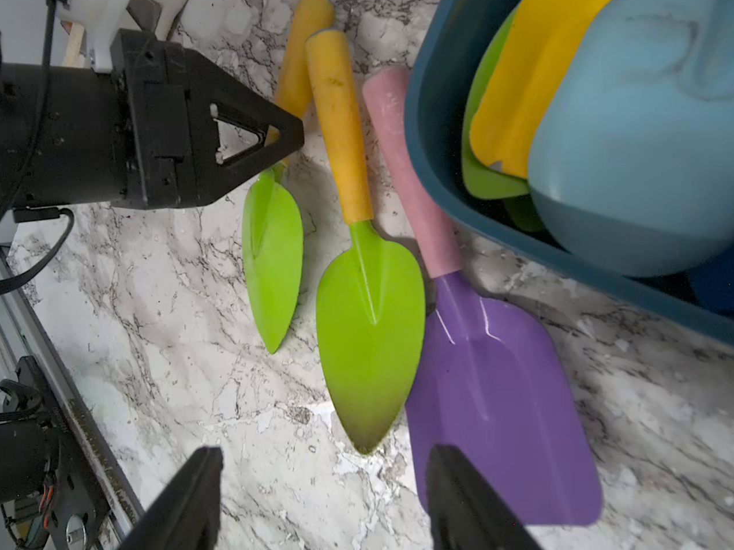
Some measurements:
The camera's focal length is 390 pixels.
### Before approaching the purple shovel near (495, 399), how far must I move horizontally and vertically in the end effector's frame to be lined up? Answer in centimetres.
Right by 8.1 cm, down by 4.6 cm

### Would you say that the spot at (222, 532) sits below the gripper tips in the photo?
Yes

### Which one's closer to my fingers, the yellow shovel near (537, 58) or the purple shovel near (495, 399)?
The purple shovel

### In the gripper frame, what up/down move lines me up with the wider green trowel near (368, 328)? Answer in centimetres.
Down by 4.4 cm

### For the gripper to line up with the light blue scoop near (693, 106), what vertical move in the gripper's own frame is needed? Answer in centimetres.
Up by 7.2 cm

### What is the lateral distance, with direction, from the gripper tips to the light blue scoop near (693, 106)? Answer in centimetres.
Right by 11.5 cm

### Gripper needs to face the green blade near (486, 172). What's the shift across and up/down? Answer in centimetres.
Right by 6.8 cm, up by 4.5 cm

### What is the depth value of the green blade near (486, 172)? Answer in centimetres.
15.7 cm

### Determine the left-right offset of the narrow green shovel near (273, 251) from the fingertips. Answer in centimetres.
Left by 2.6 cm

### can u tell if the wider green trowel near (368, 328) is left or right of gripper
Right

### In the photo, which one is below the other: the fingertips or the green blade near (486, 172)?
The fingertips

